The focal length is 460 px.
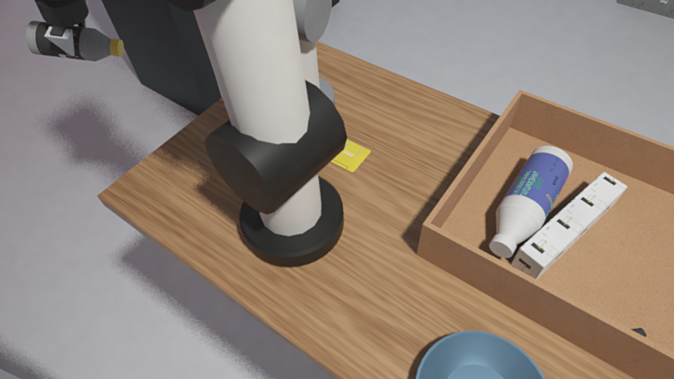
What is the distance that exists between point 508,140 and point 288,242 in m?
0.40

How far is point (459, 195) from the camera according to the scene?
641 millimetres

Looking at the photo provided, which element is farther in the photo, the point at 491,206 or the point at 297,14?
the point at 491,206

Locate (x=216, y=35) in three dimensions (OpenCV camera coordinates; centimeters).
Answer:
(-9.9, -12.7, 37.6)

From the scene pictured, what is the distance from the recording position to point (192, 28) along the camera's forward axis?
166.5 cm

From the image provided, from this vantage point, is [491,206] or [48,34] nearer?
[491,206]

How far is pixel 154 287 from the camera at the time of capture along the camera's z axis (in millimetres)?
1504

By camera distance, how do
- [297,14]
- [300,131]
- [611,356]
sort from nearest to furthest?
[300,131] → [611,356] → [297,14]

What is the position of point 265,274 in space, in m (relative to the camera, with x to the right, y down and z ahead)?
(-0.095, 0.114, 0.608)

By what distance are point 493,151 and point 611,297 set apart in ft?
0.87

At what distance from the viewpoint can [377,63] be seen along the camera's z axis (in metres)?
2.18

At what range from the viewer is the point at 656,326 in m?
0.54

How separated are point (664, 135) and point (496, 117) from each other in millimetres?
1483

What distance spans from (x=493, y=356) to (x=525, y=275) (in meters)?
0.10

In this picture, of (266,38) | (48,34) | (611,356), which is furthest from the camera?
(48,34)

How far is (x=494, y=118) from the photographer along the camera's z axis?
77.0 cm

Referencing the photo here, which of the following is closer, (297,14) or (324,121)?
(324,121)

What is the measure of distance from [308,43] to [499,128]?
1.002 ft

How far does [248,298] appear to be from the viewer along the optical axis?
23.13 inches

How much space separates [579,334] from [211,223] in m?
0.49

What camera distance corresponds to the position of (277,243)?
0.60 meters

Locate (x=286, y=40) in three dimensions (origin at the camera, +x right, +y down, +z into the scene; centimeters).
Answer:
(-4.3, -13.0, 39.6)

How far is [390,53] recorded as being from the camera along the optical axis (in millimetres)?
2226
